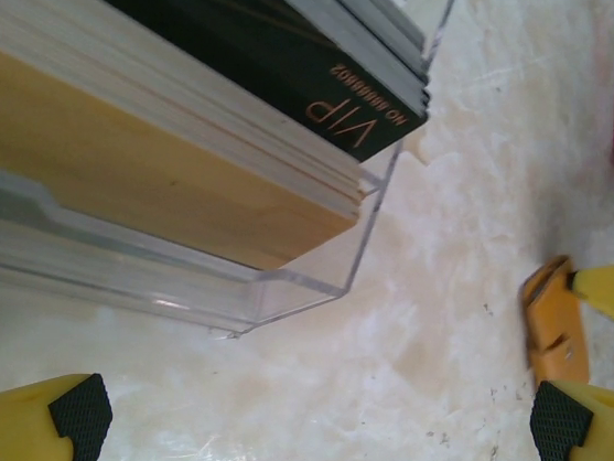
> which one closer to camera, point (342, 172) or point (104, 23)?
Point (104, 23).
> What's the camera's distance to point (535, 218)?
31.2 centimeters.
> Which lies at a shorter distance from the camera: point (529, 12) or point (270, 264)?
Point (270, 264).
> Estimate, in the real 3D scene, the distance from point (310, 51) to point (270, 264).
6.1 centimeters.
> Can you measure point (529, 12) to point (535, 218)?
14.8 centimeters.
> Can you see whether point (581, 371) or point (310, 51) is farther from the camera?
Point (581, 371).
